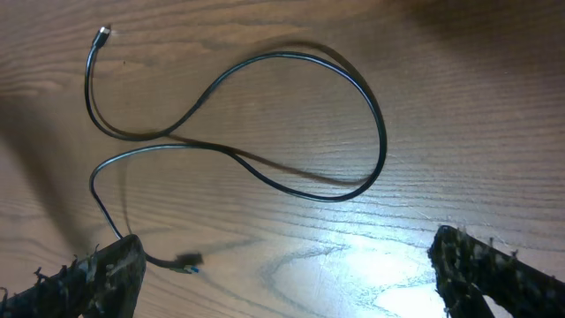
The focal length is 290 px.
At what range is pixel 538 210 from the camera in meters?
0.179

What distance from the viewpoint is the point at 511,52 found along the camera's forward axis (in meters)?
0.173

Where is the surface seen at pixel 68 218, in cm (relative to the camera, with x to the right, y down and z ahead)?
(-31.3, 9.0, 41.9)

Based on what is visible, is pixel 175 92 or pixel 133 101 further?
pixel 133 101

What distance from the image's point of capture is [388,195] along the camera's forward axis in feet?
0.715

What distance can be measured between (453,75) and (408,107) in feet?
0.110

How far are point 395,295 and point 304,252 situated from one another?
3.19 inches

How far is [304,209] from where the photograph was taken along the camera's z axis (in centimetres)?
25.1

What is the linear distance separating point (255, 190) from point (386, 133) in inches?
4.96

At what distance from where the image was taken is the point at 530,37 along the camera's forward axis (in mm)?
169

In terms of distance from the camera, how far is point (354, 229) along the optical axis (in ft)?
0.767

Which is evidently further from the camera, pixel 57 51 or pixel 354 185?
pixel 57 51

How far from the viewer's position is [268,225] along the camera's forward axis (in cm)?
26.9

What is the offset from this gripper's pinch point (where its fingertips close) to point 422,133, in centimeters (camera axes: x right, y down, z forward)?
(10.1, -5.2, 10.6)

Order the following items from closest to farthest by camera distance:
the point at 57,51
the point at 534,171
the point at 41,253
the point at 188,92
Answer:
the point at 534,171 → the point at 188,92 → the point at 57,51 → the point at 41,253

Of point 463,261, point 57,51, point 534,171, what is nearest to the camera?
point 463,261

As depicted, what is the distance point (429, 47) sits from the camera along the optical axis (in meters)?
0.191

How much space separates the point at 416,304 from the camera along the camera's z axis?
22.1cm

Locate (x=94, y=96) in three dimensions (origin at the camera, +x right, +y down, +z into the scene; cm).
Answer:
(-22.9, -7.5, 35.0)

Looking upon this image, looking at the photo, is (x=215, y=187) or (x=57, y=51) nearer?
(x=215, y=187)

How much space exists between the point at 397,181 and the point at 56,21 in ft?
1.451

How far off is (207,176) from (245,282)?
115 mm

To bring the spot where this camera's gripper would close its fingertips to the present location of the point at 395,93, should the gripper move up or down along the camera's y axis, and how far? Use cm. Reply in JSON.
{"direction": "up", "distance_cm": 8.1}

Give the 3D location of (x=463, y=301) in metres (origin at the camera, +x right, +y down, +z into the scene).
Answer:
(0.053, 0.041, 0.081)

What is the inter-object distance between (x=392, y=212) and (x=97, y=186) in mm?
363

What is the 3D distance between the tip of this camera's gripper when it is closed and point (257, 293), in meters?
0.220

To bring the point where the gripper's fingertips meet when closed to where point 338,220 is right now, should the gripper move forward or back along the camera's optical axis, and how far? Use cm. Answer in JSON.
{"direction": "forward", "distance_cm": 14.4}
